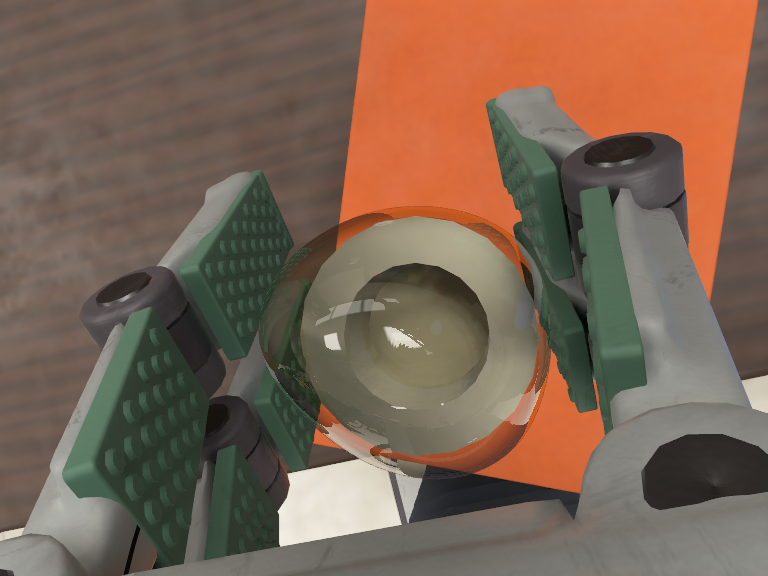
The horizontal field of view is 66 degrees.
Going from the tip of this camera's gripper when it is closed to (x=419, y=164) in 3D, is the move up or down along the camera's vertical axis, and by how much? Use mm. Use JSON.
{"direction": "up", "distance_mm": 70}

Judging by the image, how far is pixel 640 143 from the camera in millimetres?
81

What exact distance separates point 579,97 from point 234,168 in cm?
32.6

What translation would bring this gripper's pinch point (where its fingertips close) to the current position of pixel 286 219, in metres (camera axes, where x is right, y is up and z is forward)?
(-0.093, 0.058, 0.412)

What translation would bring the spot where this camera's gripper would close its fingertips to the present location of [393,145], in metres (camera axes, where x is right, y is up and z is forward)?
(0.002, 0.082, 0.232)

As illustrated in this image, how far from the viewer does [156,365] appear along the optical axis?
8.2 centimetres

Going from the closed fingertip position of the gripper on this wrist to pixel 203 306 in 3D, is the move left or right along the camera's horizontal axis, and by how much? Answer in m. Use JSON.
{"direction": "left", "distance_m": 0.035}

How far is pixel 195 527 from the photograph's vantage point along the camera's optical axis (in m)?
0.091

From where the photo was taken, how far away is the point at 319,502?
5.232 ft

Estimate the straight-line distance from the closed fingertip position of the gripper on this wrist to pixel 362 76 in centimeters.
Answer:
26.6

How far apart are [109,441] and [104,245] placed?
0.567 metres

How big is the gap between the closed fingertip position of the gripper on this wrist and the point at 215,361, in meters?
0.046

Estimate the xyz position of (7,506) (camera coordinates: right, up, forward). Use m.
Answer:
(-0.384, -0.223, 0.603)

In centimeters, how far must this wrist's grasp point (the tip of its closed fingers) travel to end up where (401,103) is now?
25.4

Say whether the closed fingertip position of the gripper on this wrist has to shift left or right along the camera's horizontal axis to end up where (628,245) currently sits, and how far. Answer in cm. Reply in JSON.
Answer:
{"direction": "right", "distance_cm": 2.2}

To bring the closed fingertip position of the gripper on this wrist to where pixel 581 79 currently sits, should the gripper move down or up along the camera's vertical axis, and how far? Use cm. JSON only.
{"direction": "up", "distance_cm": 11.5}

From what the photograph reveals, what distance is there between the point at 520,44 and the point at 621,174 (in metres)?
0.303

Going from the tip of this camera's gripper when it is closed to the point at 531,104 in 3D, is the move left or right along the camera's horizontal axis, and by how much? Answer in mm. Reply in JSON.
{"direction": "right", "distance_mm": 24}

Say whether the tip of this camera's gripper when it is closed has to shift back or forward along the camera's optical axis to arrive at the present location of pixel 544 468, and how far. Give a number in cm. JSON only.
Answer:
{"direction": "forward", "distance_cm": 22.3}

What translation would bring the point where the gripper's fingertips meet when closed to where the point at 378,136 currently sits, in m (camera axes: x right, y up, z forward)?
(-0.007, 0.088, 0.234)
